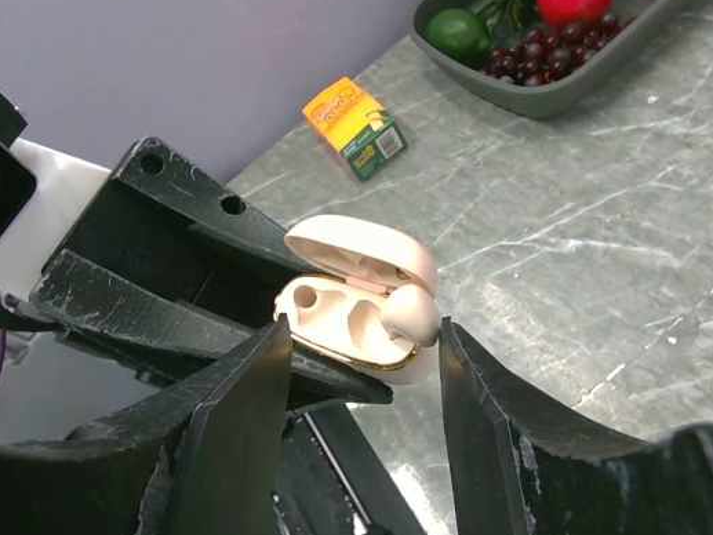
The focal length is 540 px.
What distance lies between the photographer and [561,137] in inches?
21.96

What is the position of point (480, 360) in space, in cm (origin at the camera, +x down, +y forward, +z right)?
(1.9, 10.9, 2.5)

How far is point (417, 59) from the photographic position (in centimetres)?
70.5

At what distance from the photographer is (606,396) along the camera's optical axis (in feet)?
1.40

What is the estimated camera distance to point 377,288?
0.17 metres

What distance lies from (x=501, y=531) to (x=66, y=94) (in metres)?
0.68

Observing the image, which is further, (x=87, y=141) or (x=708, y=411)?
(x=87, y=141)

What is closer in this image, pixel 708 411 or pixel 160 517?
pixel 160 517

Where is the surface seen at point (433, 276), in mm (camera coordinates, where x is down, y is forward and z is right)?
(3, 156, 22)

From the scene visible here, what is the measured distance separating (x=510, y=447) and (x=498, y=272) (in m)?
0.46

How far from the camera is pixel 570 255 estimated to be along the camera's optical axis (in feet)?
1.62

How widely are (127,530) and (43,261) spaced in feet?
0.56

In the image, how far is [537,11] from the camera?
621 mm

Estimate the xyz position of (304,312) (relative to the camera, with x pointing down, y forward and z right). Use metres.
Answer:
(0.014, 0.176, -0.017)

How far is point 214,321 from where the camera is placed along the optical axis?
0.618ft

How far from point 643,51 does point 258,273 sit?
54.1 cm

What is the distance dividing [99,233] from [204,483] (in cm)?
14.7

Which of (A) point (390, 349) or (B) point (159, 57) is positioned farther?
(B) point (159, 57)

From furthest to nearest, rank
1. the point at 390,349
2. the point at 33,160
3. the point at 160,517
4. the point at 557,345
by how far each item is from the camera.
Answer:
the point at 557,345 → the point at 33,160 → the point at 390,349 → the point at 160,517

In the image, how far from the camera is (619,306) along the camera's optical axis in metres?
0.45

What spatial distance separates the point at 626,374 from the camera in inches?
16.88

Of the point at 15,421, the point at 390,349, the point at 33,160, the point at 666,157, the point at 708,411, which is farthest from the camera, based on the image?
the point at 15,421

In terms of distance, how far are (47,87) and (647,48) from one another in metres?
0.65
